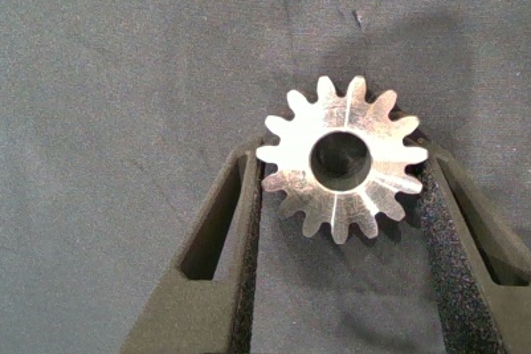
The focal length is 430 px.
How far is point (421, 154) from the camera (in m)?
0.111
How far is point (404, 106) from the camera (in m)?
0.125
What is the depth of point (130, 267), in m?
0.143
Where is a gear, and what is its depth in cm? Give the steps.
Location: (342, 155)
Endpoints: (328, 77), (354, 222)
Size in the image = √((354 - 328)² + (222 - 77)²) = 147 px
Real size ≈ 3.9 cm
Depth = focal length · real size / size in the image = 430 · 3.9 / 147 = 11.4 cm
